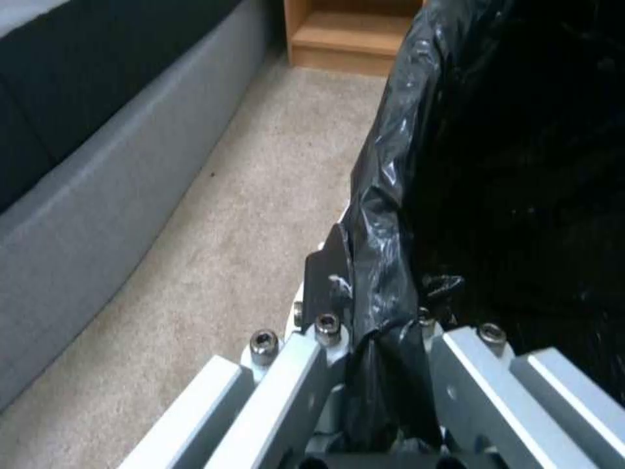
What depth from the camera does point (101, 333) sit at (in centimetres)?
49.2

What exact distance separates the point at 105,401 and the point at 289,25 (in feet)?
2.729

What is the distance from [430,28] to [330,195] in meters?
0.506

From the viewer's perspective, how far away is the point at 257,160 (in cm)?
72.2

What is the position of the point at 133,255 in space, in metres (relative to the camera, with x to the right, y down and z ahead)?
(-0.315, 0.023, 0.555)

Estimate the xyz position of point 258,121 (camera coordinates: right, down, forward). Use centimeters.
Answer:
(-13.8, -22.4, 81.3)

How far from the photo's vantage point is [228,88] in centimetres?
78.0

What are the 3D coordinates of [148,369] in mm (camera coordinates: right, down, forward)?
(-238, 141, 456)

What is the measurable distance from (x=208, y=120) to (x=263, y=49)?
33.9 cm

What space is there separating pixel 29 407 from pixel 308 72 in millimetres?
841

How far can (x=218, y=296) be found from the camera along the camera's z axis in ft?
1.701

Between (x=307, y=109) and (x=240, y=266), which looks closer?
(x=240, y=266)

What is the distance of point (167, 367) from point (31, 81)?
0.327m

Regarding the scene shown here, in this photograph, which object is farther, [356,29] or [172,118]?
[356,29]

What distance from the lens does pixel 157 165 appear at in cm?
58.0

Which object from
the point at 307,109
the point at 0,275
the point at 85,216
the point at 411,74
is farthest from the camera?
the point at 307,109

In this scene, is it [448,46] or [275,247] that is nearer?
[448,46]

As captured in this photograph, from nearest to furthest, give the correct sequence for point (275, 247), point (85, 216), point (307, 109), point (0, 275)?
point (0, 275), point (85, 216), point (275, 247), point (307, 109)

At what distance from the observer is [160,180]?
1.938ft

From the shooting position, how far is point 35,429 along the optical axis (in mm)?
416

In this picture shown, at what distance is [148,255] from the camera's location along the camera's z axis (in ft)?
1.902

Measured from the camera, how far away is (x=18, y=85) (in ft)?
1.259

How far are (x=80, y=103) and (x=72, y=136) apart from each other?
0.121 feet
